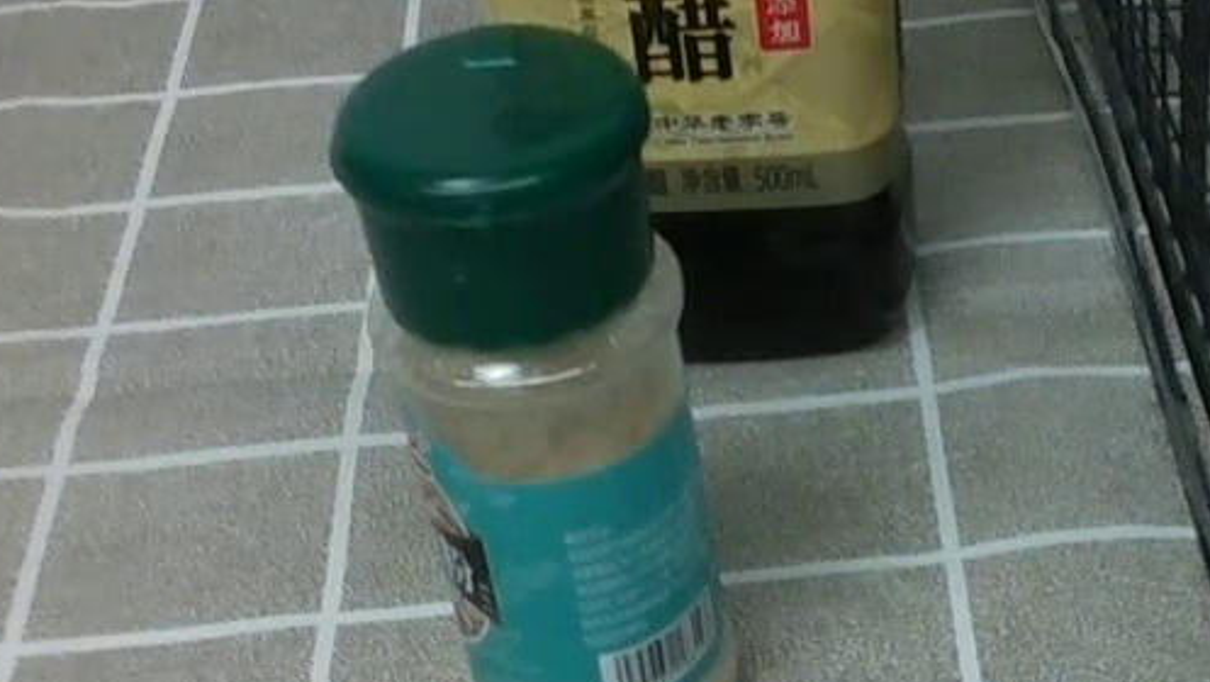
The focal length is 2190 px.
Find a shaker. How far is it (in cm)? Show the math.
Location: (541, 420)
Edges: (408, 434), (683, 379)
Size in pixels = √((683 − 408)² + (434 − 379)²) = 280 px
Physical size ≈ 3.3 cm
Depth = focal length × physical size ÷ size in pixels = 2190 × 3.3 ÷ 280 = 25.8 cm
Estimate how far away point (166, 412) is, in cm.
37.2
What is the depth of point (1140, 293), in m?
0.373
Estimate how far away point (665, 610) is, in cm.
28.5
